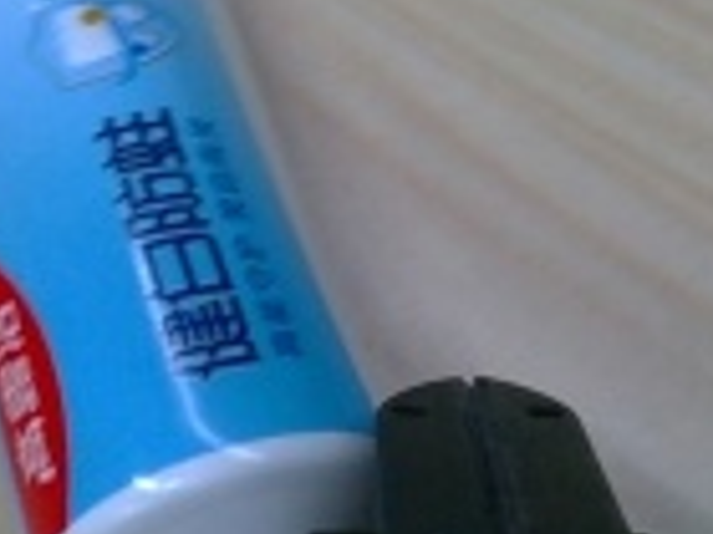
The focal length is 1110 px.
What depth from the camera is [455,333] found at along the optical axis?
0.136m

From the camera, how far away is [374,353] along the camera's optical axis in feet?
0.443

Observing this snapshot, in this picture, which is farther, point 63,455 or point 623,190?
point 623,190

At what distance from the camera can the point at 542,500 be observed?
3.17 inches

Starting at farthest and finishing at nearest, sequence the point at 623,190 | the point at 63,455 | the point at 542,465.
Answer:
the point at 623,190 > the point at 63,455 > the point at 542,465

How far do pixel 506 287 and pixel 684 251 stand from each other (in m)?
0.023

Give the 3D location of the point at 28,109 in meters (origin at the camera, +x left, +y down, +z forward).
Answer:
(0.037, -0.017, 0.126)

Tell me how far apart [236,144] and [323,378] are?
0.132ft

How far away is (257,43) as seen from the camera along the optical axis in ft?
0.523

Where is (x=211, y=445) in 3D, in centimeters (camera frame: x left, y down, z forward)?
(1.3, 1.6, 9.9)

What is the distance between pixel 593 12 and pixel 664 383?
0.189 feet

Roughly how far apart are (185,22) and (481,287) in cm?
4.8

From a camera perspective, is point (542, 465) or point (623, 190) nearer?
point (542, 465)

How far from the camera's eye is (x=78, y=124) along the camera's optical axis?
0.405 feet

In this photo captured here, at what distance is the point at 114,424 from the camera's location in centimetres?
10.5

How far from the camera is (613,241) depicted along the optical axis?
0.466ft

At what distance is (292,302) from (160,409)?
1.9cm

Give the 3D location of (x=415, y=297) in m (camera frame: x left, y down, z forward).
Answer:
(-0.007, 0.004, 0.139)

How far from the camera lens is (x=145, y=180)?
0.119m

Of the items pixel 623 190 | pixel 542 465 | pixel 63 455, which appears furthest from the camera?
pixel 623 190

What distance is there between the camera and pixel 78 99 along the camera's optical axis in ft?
0.411
